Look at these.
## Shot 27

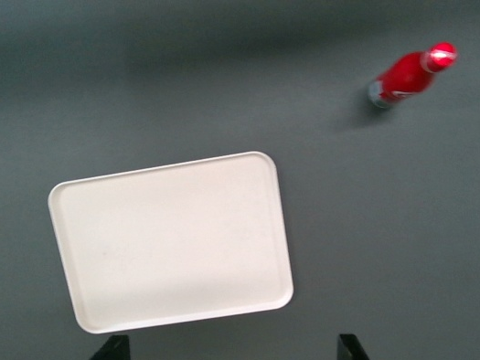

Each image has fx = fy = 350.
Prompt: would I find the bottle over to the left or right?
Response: right

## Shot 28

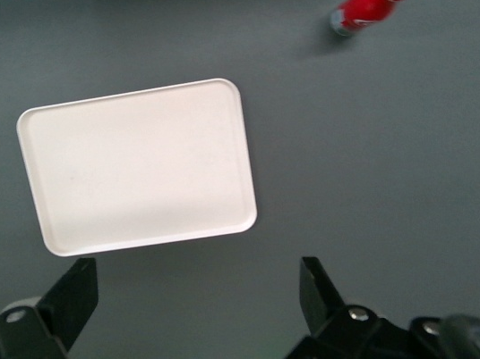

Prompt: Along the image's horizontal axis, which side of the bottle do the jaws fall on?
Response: left

